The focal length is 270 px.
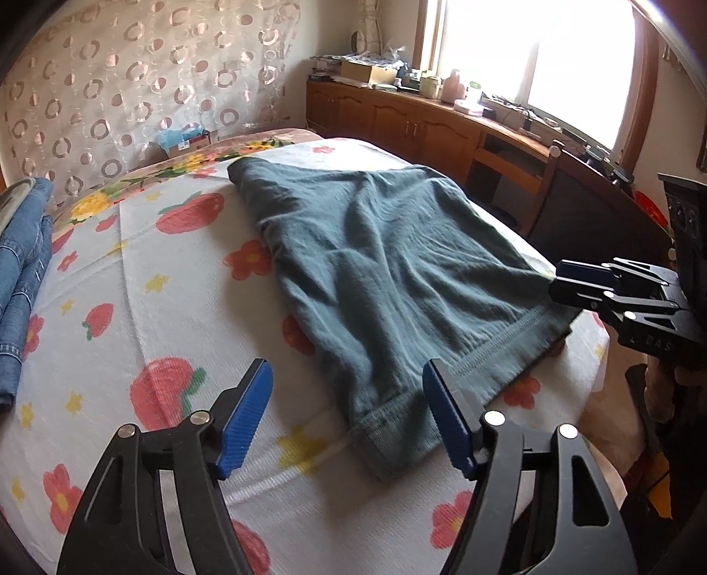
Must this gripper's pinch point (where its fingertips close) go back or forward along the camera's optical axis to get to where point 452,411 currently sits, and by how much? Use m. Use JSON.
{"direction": "back", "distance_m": 0.050}

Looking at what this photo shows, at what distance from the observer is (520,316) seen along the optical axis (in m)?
0.161

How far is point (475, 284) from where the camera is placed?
0.608 ft

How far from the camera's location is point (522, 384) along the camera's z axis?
0.464 ft

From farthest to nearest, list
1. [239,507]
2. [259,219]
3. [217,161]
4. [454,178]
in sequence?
[454,178], [217,161], [259,219], [239,507]

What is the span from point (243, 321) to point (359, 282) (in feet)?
0.245

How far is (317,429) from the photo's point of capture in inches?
4.78

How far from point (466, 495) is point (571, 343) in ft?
0.500

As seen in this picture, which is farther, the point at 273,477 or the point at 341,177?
the point at 341,177

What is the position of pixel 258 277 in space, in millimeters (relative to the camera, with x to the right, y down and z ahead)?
(-61, -15, 182)

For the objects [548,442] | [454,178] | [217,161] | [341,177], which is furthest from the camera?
[454,178]

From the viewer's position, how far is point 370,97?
4.193 feet

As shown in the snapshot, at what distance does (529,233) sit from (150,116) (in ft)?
6.824

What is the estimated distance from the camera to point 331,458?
0.112 metres

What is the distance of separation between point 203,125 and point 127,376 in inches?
76.64

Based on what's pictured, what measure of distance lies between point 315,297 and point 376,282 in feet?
0.121

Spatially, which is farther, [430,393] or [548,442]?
[430,393]

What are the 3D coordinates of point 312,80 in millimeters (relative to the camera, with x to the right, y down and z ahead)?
(-253, -1616, 1541)

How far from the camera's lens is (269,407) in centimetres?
12.6

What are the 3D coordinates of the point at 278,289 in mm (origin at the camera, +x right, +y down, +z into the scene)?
(-45, -6, 177)

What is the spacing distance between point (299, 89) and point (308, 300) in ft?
7.034

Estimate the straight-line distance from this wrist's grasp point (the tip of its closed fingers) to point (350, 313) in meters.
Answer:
0.036

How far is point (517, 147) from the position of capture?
2.921 feet

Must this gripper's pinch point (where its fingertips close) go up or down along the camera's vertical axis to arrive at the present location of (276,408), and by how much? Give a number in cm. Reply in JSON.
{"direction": "down", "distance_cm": 2.0}

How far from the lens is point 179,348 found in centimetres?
14.0

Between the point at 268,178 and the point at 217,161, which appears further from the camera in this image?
the point at 217,161

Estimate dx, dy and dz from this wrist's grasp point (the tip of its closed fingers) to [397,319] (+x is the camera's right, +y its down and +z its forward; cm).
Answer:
(2.8, -2.3, 1.8)
